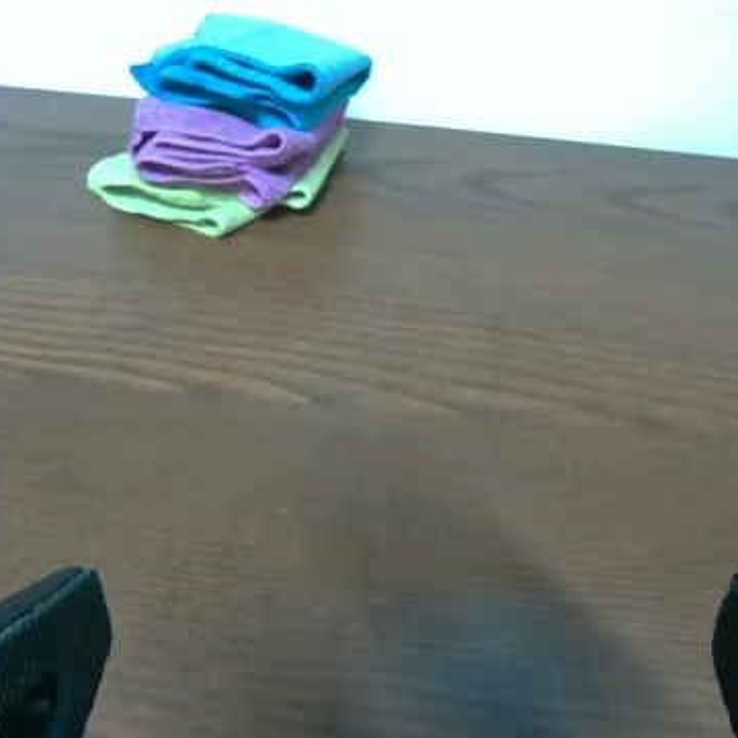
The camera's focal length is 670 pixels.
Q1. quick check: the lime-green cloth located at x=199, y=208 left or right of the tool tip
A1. left

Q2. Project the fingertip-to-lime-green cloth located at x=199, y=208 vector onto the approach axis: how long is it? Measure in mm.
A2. 353

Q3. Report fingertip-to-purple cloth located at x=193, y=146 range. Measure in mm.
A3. 382

